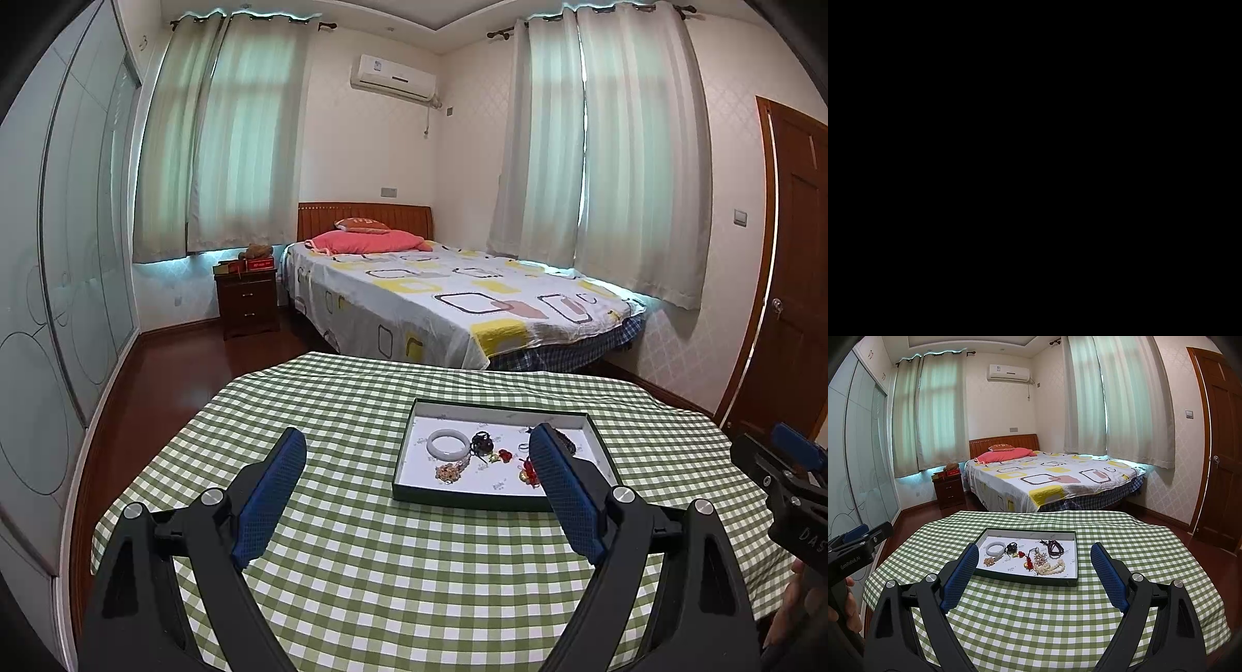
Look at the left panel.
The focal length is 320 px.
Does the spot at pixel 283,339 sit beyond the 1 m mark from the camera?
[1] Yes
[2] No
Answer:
1
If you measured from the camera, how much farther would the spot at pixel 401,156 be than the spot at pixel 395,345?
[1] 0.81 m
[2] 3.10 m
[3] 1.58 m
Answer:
3
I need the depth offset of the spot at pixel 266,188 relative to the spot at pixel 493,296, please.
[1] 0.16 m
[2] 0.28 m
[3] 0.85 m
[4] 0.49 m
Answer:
3
